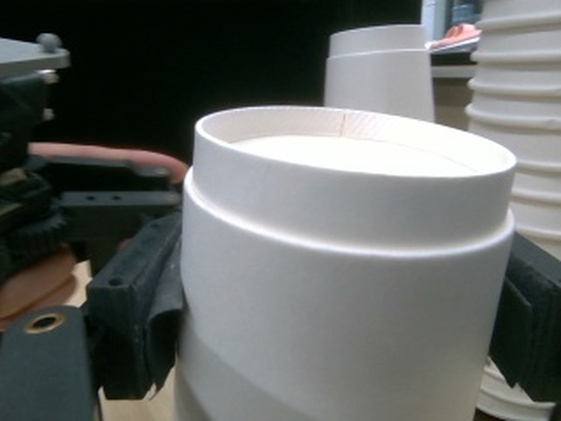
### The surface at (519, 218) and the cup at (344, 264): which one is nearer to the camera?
The cup at (344, 264) is in front.

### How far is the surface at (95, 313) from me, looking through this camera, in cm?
6.6 cm from the camera.

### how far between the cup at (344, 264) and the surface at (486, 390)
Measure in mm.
Roughly 214 mm.

